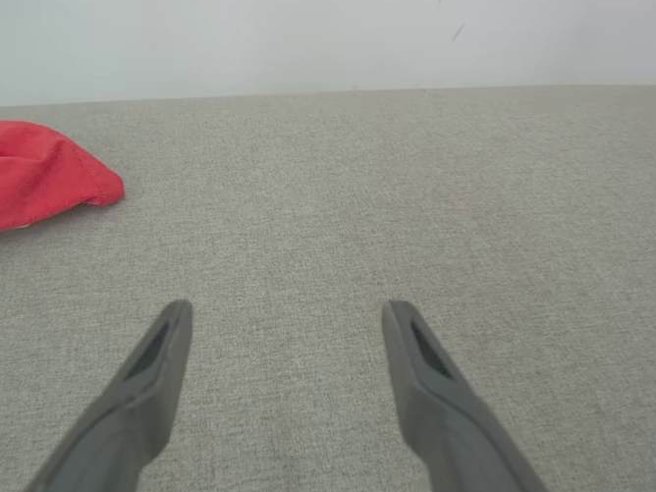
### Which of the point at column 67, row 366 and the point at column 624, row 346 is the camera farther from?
The point at column 624, row 346

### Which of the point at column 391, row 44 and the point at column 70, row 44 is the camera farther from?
The point at column 391, row 44

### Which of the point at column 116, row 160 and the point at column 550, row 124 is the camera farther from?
The point at column 550, row 124

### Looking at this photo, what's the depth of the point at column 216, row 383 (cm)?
About 20.3 cm

